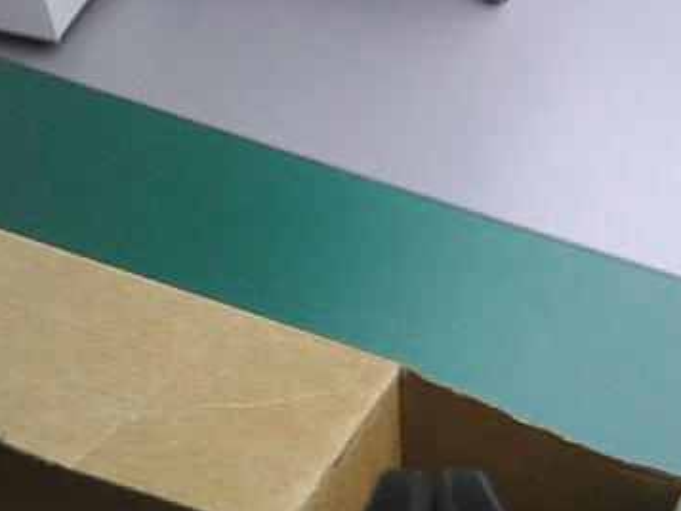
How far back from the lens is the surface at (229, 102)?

The depth is 1166 millimeters.

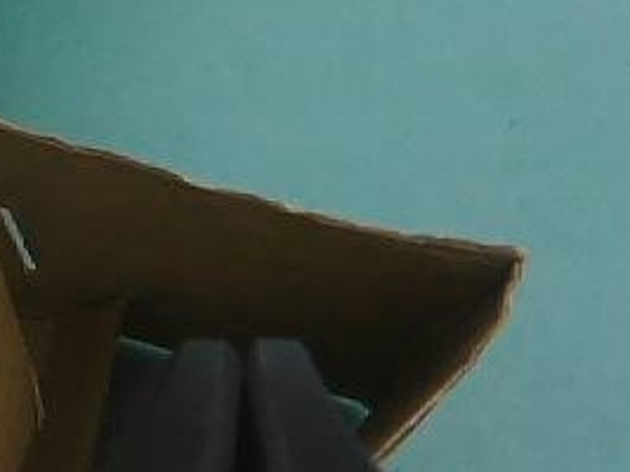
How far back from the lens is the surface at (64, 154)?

The depth is 219 millimeters.

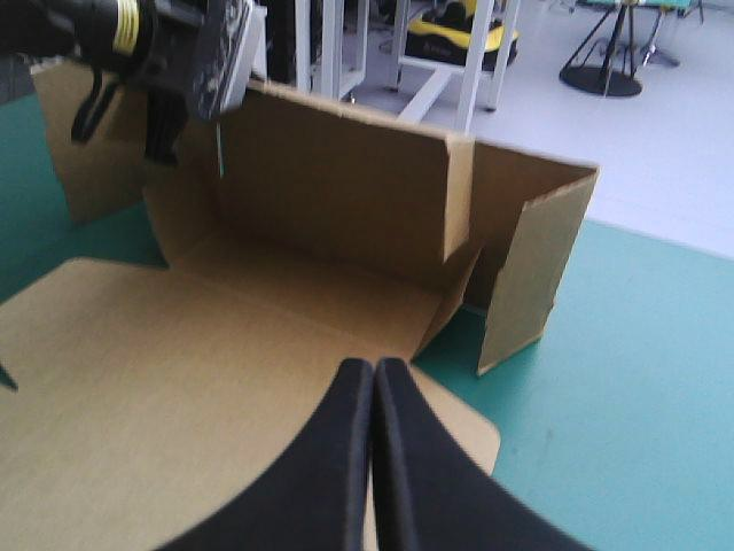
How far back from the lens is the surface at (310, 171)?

The depth is 537 millimeters.

